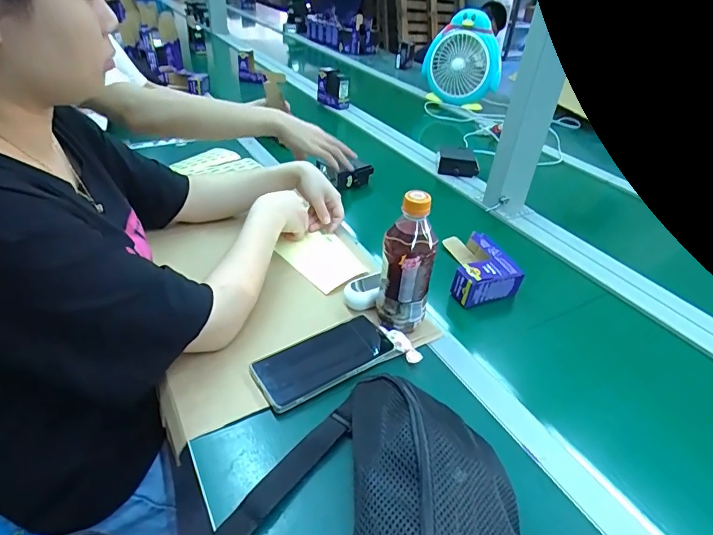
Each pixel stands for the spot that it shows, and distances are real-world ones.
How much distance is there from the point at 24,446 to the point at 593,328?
89.2 centimetres

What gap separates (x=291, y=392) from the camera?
1.604 feet

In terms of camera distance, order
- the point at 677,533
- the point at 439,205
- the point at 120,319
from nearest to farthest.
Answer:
1. the point at 120,319
2. the point at 677,533
3. the point at 439,205

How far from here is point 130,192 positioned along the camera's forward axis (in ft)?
2.182

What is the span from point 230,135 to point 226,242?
0.261 m

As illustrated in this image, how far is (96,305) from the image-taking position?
40.4 centimetres

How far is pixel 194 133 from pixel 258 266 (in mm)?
410

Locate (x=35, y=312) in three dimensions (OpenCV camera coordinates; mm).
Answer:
(-281, 39, 393)

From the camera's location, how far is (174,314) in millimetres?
451

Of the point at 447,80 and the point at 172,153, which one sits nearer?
the point at 172,153

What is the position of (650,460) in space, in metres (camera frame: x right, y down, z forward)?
(0.513, 0.336, 0.775)

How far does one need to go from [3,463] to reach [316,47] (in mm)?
2224

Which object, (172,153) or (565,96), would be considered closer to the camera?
(172,153)

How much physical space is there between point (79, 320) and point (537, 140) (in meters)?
0.774

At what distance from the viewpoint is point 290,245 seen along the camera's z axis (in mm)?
731

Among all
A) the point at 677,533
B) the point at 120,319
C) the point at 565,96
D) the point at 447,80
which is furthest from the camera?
the point at 447,80

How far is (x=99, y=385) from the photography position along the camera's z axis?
458 mm

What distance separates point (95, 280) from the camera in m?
0.403

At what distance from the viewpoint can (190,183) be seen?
73.8 centimetres

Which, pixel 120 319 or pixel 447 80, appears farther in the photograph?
pixel 447 80

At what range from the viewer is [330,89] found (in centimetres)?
135.6

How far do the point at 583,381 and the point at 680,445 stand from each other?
17.7 cm

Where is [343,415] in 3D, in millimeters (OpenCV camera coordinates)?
(-13, 154, 465)
